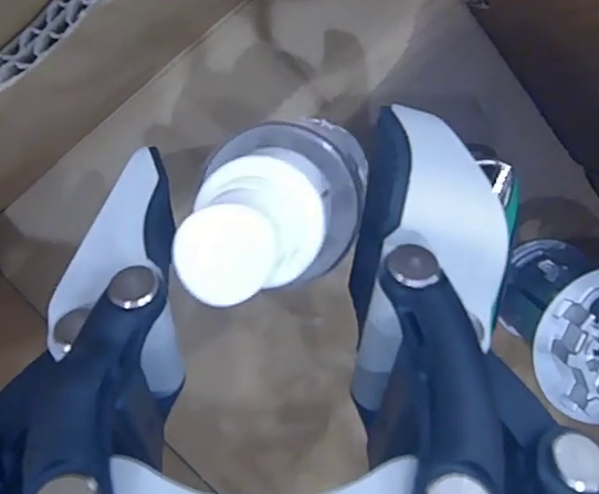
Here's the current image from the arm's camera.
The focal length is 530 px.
The spot at pixel (578, 45) vs the spot at pixel (150, 115): is the first one nearer the camera? Return JSON.

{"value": true}

The box floor at (282, 31) vs the white-capped bottle at (243, 245): is the first one nearer the camera? Return JSON.

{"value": false}

The spot at pixel (468, 180) vs the spot at pixel (227, 489): is the first one nearer the camera? Return JSON.

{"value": true}

The spot at pixel (238, 264) vs the spot at pixel (418, 51): is the first one nearer the camera? Return JSON.

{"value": true}

Distance between the box floor at (282, 31) and the white-capped bottle at (243, 245) please
Use centimetres. Return JSON.

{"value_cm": 13.5}

